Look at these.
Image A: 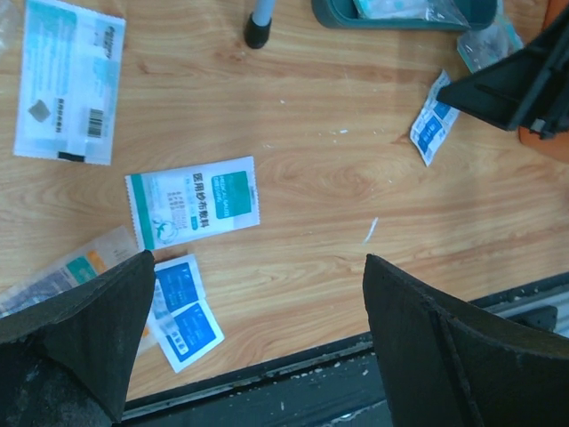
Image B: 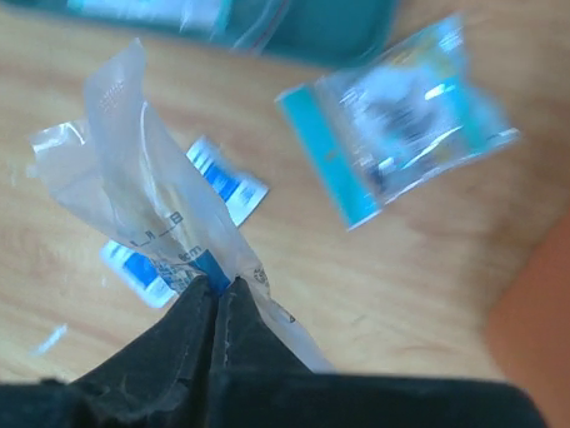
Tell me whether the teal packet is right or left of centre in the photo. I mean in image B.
Right

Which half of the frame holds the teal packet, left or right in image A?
Left

